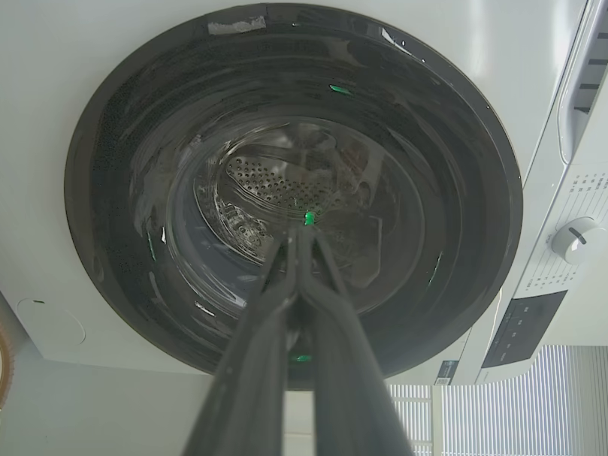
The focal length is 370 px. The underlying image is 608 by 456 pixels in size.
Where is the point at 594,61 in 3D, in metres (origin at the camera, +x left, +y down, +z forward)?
(-0.268, -0.154, 0.324)

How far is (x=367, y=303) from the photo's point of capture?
498mm

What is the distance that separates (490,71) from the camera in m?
0.325

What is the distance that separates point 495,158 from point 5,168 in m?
0.547

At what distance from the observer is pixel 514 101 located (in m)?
0.341

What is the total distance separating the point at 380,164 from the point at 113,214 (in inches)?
12.03

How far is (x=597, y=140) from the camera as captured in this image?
374 mm

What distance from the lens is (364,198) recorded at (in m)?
0.450

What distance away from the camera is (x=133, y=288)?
476 mm

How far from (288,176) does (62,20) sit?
0.277 m

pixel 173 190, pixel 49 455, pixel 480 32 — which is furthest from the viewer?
pixel 49 455

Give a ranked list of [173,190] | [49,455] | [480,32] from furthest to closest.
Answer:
[49,455]
[173,190]
[480,32]

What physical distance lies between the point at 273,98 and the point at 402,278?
0.271m

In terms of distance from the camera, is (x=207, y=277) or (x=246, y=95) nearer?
(x=246, y=95)

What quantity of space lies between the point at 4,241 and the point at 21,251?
25 millimetres

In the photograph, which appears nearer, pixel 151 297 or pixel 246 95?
pixel 246 95

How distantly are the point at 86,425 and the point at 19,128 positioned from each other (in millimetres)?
694

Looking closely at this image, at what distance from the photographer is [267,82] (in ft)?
1.085

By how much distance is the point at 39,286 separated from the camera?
549 mm

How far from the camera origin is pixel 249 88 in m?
0.335

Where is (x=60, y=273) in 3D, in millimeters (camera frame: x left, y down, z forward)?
(349, 66, 529)

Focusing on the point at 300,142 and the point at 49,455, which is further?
the point at 49,455

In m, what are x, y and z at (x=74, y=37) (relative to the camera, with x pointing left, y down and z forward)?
(0.217, -0.180, 0.338)
